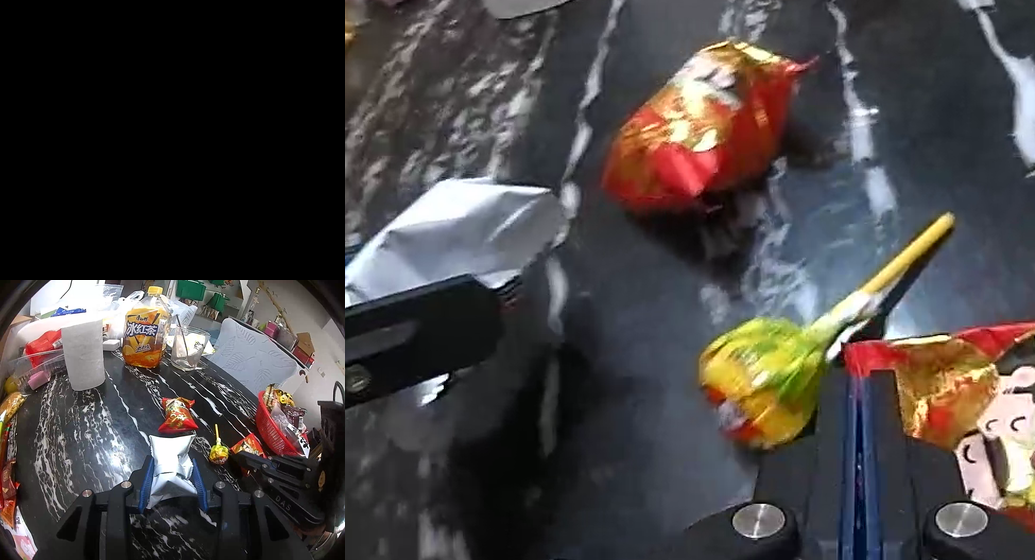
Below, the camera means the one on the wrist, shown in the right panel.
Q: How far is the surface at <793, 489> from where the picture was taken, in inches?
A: 3.6
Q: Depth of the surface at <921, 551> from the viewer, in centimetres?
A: 7.6
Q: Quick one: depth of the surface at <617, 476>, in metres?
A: 0.155
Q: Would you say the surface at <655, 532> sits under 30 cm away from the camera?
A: Yes.
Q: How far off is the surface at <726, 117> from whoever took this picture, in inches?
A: 6.7
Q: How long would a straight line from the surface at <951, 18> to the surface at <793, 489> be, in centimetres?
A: 18.5
